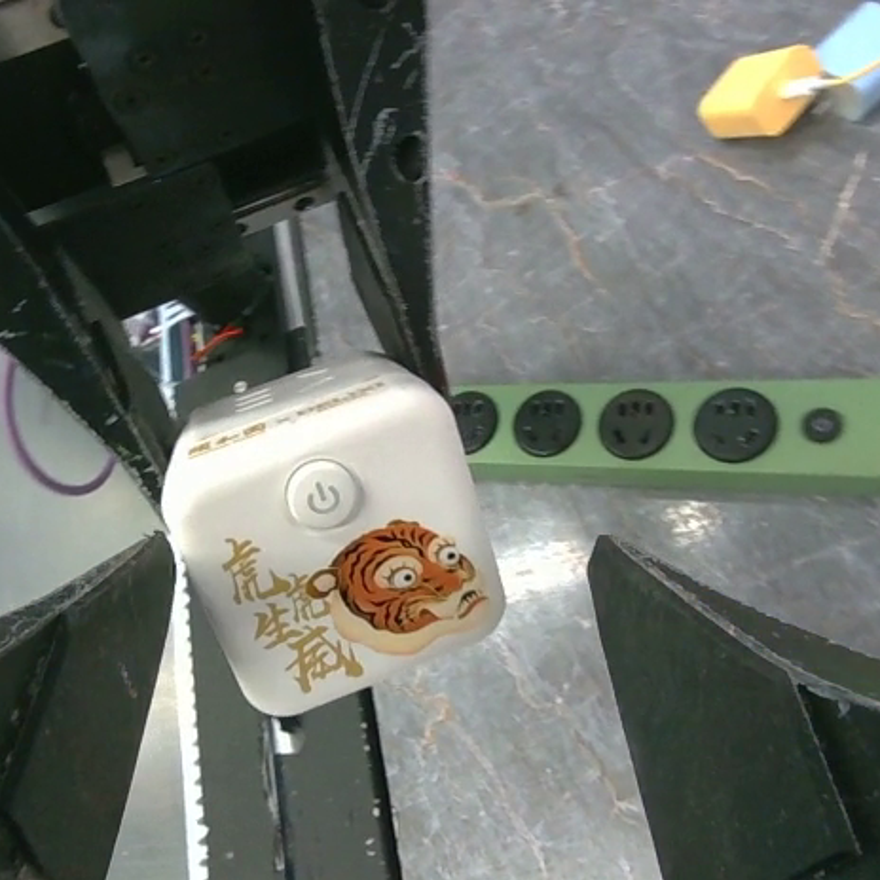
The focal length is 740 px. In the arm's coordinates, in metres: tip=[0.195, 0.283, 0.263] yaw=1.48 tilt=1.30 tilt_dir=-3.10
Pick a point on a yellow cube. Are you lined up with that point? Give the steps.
Yellow cube: pixel (746, 105)
Where the gripper would land if it went straight down: (381, 560)
Error right in the picture ≈ 0.112 m
Error up in the picture ≈ 0.277 m
Picture right, in the arm's axes = (cos(yaw), sin(yaw)) = (cos(1.48), sin(1.48)) = (0.091, 0.996)
Picture up, in the arm's axes = (-sin(yaw), cos(yaw)) = (-0.996, 0.091)
Move = error right × picture right + error up × picture up = 0.112 × (0.091, 0.996) + 0.277 × (-0.996, 0.091) = (-0.266, 0.137) m
New position = tip + move = (0.195, 0.283) + (-0.266, 0.137) = (-0.071, 0.420) m
Distance to move = √((-0.266)² + 0.137²) = 0.299 m
Lined up (within 0.02 m)? 0.299 ≥ 0.02, so no
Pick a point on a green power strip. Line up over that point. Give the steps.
Green power strip: pixel (839, 444)
Where the gripper would land if it went straight down: (381, 560)
Error right in the picture ≈ 0.114 m
Error up in the picture ≈ 0.090 m
Picture right, in the arm's axes = (cos(yaw), sin(yaw)) = (cos(1.48), sin(1.48)) = (0.091, 0.996)
Picture up, in the arm's axes = (-sin(yaw), cos(yaw)) = (-0.996, 0.091)
Move = error right × picture right + error up × picture up = 0.114 × (0.091, 0.996) + 0.090 × (-0.996, 0.091) = (-0.079, 0.122) m
New position = tip + move = (0.195, 0.283) + (-0.079, 0.122) = (0.116, 0.405) m
Distance to move = √((-0.079)² + 0.122²) = 0.145 m
Lined up before the move (within 0.02 m)? 0.145 ≥ 0.02, so no
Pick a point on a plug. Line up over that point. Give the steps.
Plug: pixel (873, 29)
Where the gripper would land if it went straight down: (381, 560)
Error right in the picture ≈ 0.176 m
Error up in the picture ≈ 0.304 m
Picture right, in the arm's axes = (cos(yaw), sin(yaw)) = (cos(1.48), sin(1.48)) = (0.091, 0.996)
Picture up, in the arm's axes = (-sin(yaw), cos(yaw)) = (-0.996, 0.091)
Move = error right × picture right + error up × picture up = 0.176 × (0.091, 0.996) + 0.304 × (-0.996, 0.091) = (-0.287, 0.203) m
New position = tip + move = (0.195, 0.283) + (-0.287, 0.203) = (-0.092, 0.486) m
Distance to move = √((-0.287)² + 0.203²) = 0.352 m
Lined up before the move (within 0.02 m)? 0.352 ≥ 0.02, so no
